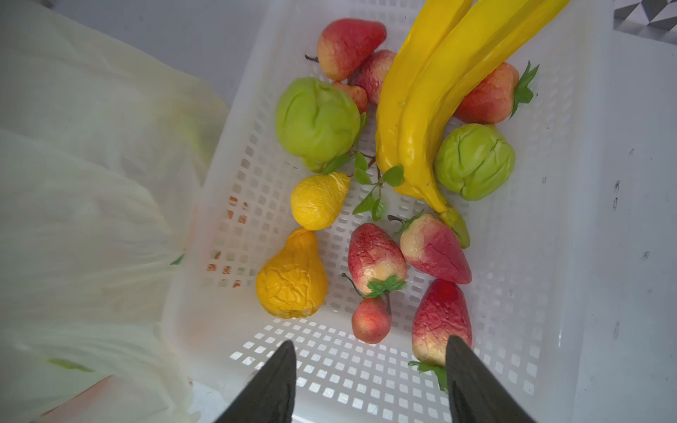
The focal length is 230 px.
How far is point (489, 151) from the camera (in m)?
0.191
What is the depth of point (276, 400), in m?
0.073
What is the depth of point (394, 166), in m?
0.208
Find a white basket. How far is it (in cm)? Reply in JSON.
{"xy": [530, 225], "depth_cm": 18.3}
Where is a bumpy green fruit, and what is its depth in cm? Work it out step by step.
Position in the image: (318, 115)
Edges: (289, 153), (341, 91)
Span in pixels = sqrt((341 - 289)^2 + (153 - 91)^2) = 81 px
Real span ≈ 6.7 cm
Depth = focal length * real span / span in pixels = 230 * 6.7 / 81 = 19.0 cm
